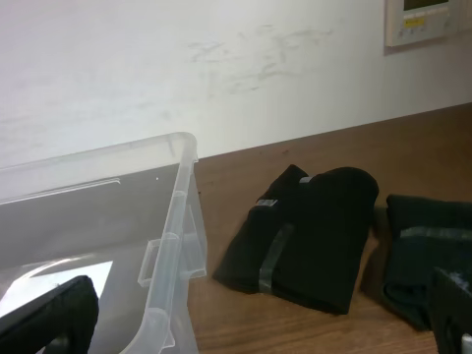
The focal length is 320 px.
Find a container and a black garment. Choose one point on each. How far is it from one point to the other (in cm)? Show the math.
Container: pixel (89, 212), depth: about 38.5 cm
Black garment: pixel (324, 212), depth: about 33.5 cm
Difference in the image plane: about 27.1 cm
Depth difference = 38.5 - 33.5 = 5.0 cm
Straight-line distance = sqrt(difference in the image plane^2 + depth difference^2) = sqrt(27.1^2 + 5.0^2) = 27.6 cm
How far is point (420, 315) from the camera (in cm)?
9.0
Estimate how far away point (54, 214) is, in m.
0.382
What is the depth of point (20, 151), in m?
0.582
